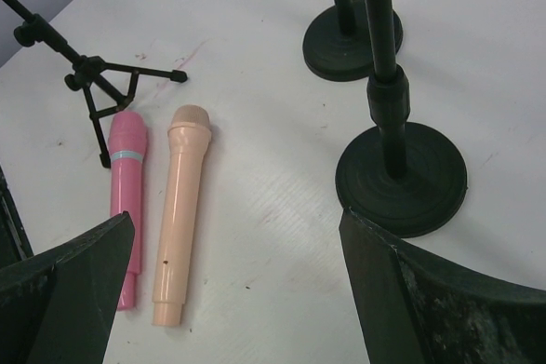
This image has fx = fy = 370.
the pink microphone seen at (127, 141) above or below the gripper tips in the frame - above
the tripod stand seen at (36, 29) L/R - left
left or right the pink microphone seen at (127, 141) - left
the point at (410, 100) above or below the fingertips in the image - above
